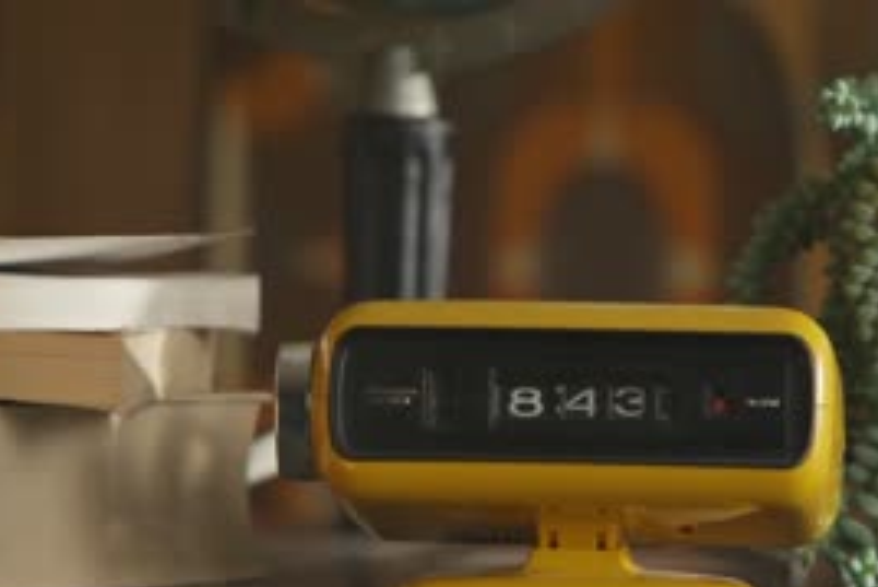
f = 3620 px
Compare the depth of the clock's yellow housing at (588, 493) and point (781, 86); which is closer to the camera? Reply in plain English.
In the comparison between the clock's yellow housing at (588, 493) and point (781, 86), the closer to the camera is the clock's yellow housing at (588, 493).

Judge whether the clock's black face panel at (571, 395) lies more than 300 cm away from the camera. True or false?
false

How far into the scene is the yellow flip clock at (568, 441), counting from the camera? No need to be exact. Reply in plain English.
From the lens, the yellow flip clock at (568, 441) is about 119 cm away.

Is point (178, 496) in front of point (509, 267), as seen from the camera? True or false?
true

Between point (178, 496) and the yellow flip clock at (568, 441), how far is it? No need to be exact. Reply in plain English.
Taking depth into account, the yellow flip clock at (568, 441) and point (178, 496) are 20 cm apart.

